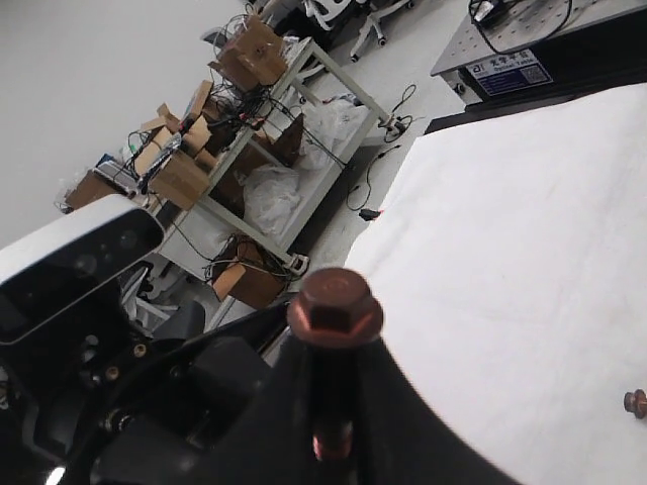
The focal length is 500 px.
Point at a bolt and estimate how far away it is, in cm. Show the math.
Position in the image: (334, 313)
Opposite edges: (289, 308), (380, 308)
Size in the image = 380 - 289 = 91 px
Physical size ≈ 1.9 cm
Depth = focal length × physical size / size in the image = 500 × 1.9 / 91 = 10.4 cm
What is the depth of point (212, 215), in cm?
278.0
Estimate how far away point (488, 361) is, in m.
0.472
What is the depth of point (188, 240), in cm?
295.1
